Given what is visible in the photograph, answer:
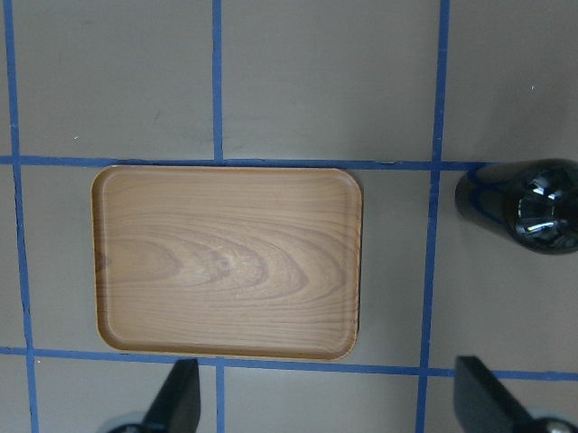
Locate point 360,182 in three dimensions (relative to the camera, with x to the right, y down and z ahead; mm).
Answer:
(76, -37, 469)

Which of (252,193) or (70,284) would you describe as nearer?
(252,193)

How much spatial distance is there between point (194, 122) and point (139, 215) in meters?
0.127

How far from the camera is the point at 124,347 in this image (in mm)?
512

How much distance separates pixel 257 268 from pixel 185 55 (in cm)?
25.4

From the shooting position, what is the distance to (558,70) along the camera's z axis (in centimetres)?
44.0

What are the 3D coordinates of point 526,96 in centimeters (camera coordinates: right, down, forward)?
(24.9, -12.8, 44.5)

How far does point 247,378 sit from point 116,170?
293 mm

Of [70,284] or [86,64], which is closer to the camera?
[86,64]

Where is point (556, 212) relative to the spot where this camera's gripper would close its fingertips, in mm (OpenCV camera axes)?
(179, -61, 141)

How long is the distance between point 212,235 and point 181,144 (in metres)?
0.110

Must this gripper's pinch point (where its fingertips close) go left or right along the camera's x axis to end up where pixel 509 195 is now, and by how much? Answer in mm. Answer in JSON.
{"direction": "right", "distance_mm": 158}

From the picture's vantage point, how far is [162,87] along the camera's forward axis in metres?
0.471

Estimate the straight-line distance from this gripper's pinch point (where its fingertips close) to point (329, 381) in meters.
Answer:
0.370

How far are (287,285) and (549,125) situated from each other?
33.6 centimetres

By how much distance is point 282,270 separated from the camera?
486mm

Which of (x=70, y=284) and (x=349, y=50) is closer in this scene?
(x=349, y=50)

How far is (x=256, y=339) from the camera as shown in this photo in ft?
1.641

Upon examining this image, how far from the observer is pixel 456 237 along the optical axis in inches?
18.52

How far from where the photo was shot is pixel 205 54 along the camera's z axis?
463mm

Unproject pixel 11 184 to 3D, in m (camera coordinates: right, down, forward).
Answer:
(-0.337, -0.037, 0.498)

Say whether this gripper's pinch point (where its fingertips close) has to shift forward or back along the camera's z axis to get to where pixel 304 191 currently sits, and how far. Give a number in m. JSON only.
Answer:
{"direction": "forward", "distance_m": 0.312}

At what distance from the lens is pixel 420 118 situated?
0.456 m

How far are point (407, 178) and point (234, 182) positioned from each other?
0.195 meters

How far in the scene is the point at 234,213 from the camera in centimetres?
48.2
